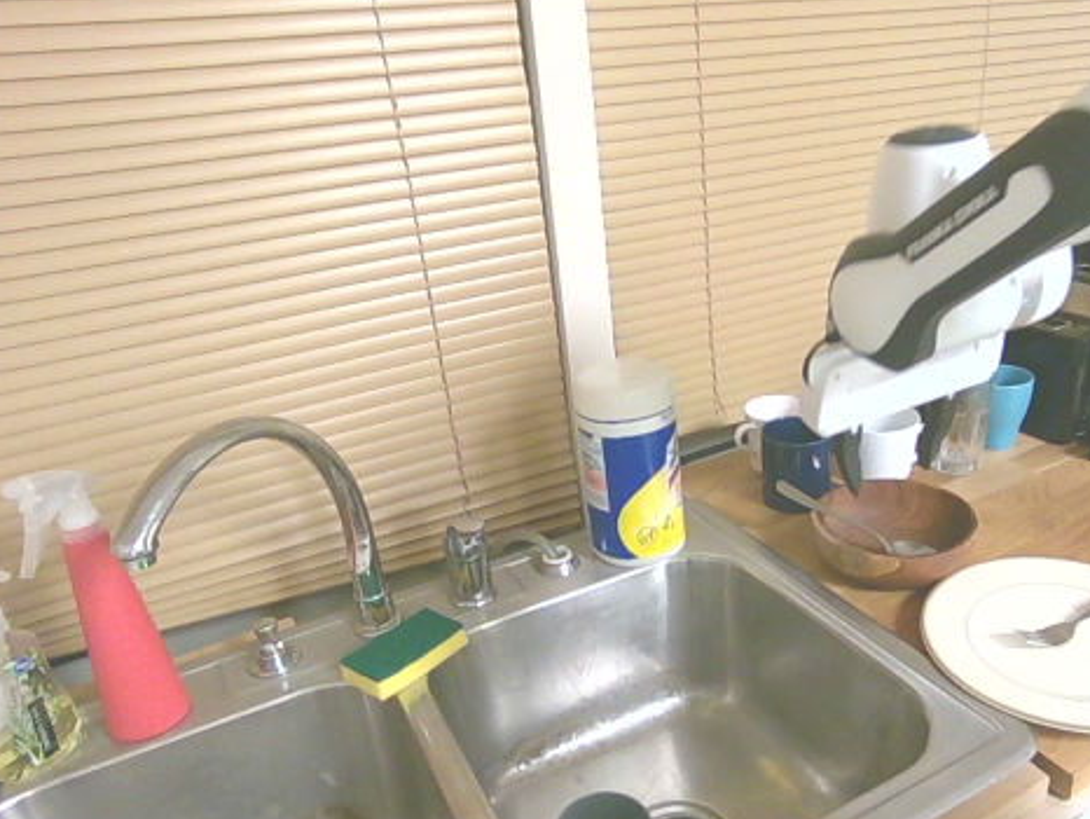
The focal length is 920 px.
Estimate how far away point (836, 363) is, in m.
0.785
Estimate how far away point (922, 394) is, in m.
0.846
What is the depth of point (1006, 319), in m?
0.657
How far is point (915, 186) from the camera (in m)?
0.697
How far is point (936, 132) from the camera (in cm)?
70.8
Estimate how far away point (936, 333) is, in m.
0.628
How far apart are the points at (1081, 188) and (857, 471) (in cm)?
43.2
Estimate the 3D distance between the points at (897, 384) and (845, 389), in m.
0.053
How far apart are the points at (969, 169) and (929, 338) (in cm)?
14.4
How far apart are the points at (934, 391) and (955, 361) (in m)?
0.033
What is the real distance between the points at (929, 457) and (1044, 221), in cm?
43.6
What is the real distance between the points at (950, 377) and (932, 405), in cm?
4.5
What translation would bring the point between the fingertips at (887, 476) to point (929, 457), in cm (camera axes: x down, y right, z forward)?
-1.9, 4.0, -0.7
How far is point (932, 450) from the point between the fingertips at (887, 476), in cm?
5.0
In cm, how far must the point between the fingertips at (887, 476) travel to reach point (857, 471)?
5.6
